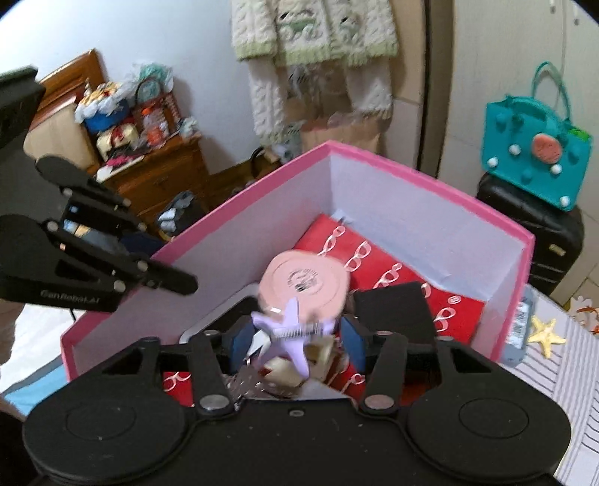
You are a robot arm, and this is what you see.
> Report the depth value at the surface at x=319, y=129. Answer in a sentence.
The camera sees the surface at x=319, y=129 at a depth of 1.068 meters.
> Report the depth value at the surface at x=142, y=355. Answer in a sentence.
The camera sees the surface at x=142, y=355 at a depth of 0.076 meters.
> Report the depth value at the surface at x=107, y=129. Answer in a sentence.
The camera sees the surface at x=107, y=129 at a depth of 0.902 meters.
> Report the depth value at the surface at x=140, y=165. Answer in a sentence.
The camera sees the surface at x=140, y=165 at a depth of 0.934 meters.
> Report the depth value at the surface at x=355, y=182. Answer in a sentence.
The camera sees the surface at x=355, y=182 at a depth of 0.268 meters.
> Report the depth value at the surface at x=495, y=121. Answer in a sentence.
The camera sees the surface at x=495, y=121 at a depth of 0.499 meters.
